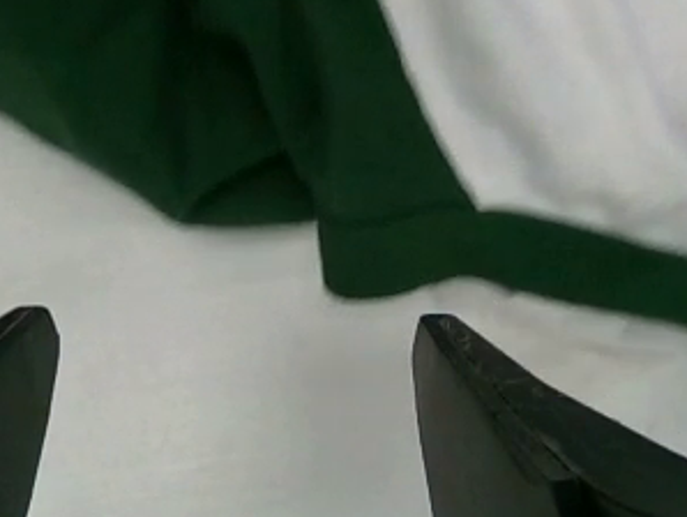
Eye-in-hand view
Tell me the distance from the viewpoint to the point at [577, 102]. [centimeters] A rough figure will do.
25 centimeters
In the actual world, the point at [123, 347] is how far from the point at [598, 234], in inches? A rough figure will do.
6 inches
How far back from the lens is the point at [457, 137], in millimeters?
248 millimeters
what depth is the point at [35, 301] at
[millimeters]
300 millimeters
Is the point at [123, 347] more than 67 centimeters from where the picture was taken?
no
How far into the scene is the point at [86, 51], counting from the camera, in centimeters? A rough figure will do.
20 centimeters
